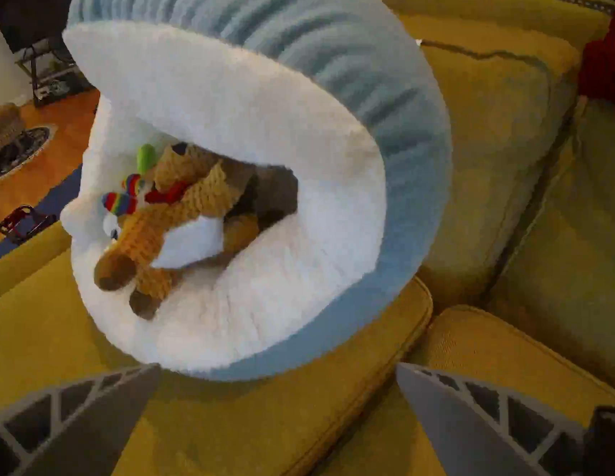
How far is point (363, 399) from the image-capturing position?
1.170ft

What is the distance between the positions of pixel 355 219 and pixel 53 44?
189.48 inches

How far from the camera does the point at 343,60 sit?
0.485ft

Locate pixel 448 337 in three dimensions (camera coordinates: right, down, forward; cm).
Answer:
(15.7, 10.8, 37.7)

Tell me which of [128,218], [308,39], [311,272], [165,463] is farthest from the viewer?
[165,463]

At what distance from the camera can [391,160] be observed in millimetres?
155

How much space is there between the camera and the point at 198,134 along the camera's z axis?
0.753 ft

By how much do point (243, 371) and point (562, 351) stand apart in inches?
13.92

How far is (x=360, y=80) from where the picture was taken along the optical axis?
0.484ft

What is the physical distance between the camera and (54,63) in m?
3.67

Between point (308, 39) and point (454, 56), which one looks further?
point (454, 56)

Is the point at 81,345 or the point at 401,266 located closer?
the point at 401,266

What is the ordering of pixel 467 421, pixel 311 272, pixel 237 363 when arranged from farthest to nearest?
pixel 237 363
pixel 311 272
pixel 467 421

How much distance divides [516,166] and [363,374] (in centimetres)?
28.9

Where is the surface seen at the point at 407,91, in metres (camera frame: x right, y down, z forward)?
(0.042, -0.062, 0.150)

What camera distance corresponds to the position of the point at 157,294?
280 millimetres

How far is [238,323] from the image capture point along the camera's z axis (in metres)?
0.24

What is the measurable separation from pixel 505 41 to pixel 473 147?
0.432 ft

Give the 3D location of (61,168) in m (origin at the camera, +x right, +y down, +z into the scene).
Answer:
(-1.805, -0.549, 2.366)

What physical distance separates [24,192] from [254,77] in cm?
290.2

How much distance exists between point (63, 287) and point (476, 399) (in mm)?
605

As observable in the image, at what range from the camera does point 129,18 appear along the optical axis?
192mm

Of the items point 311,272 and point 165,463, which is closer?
point 311,272
